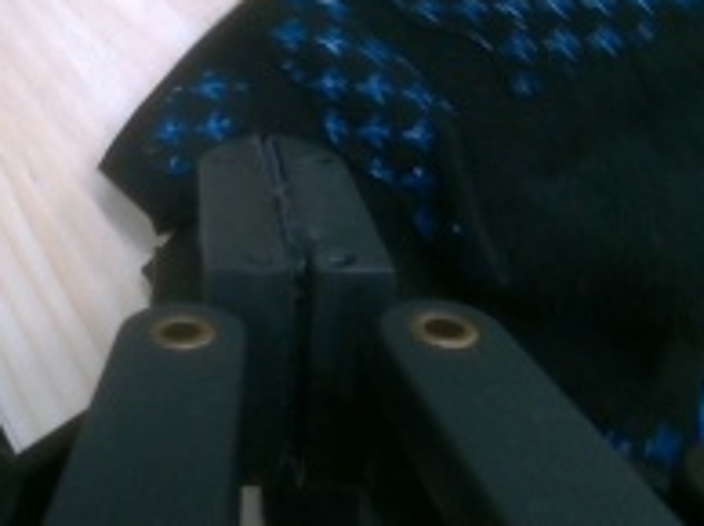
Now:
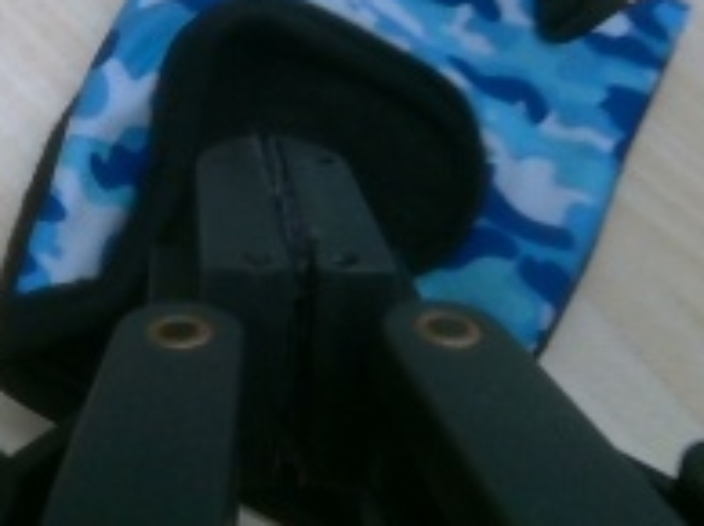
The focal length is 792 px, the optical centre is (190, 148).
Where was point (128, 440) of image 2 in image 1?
on the gripper
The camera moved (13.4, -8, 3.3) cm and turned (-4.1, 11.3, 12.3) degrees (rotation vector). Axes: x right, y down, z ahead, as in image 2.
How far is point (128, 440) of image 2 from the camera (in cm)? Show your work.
Match in image 1: it moves with the camera, so can't triangulate
Depth: about 5.6 cm
